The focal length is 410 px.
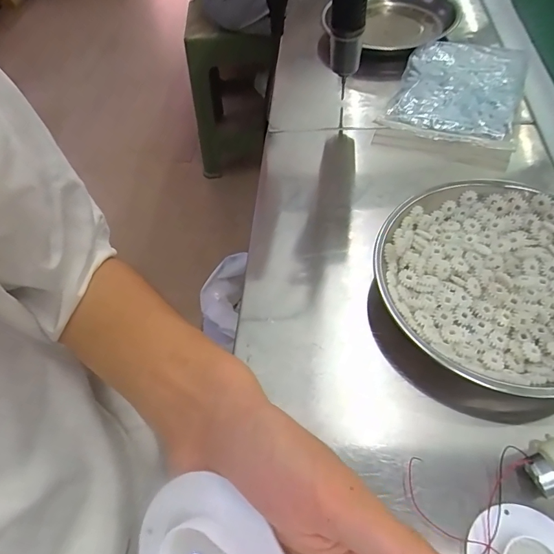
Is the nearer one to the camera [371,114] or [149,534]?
[149,534]

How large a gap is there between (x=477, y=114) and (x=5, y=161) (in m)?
0.442

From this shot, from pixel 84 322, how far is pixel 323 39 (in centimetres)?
51.0

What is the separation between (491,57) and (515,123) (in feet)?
0.302

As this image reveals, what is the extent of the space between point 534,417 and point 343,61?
38.2 centimetres

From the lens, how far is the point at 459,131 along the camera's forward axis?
0.437 m

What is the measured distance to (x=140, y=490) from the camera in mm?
359

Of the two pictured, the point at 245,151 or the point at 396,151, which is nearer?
the point at 396,151

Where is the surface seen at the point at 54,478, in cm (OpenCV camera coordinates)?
(-16.7, 15.2, 30.7)

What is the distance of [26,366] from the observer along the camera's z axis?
1.035 feet

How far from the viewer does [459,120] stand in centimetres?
44.1

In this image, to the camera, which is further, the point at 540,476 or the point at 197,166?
the point at 197,166

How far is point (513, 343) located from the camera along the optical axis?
30.4cm

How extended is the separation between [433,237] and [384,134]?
17.2 cm

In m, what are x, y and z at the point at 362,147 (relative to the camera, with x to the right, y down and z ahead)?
(0.103, -0.155, 0.490)

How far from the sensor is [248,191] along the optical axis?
1460mm

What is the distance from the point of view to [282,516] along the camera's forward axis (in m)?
0.150

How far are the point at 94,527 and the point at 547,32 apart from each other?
970 millimetres

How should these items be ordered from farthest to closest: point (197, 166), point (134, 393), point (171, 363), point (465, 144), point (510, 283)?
point (197, 166)
point (465, 144)
point (510, 283)
point (134, 393)
point (171, 363)

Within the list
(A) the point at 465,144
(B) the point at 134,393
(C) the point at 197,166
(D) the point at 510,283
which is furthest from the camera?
(C) the point at 197,166

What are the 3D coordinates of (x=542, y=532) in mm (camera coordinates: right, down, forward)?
(153, 147, 235)

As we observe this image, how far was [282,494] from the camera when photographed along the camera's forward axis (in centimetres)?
14.9

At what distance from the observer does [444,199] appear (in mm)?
364
